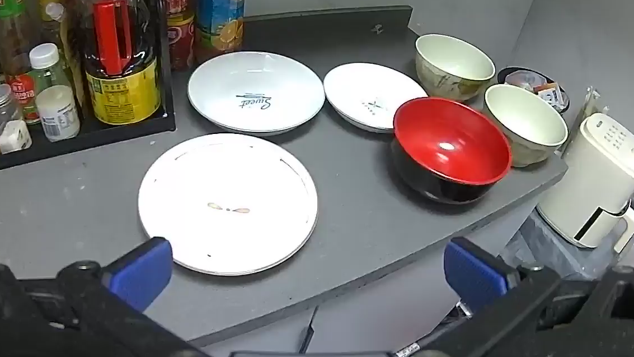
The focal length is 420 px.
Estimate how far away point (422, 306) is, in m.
0.701
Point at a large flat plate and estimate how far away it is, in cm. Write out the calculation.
Position in the image: (228, 203)
Opposite edges: (137, 204), (318, 204)
Apparent span = 318 − 137 = 181 px
Physical span ≈ 20.0 cm
Distance from the camera = focal length × physical span / apparent span = 420 × 20.0 / 181 = 46.4 cm
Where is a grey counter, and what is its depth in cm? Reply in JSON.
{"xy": [63, 204], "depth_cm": 44.3}
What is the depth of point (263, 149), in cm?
52.2
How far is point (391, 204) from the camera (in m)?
0.523
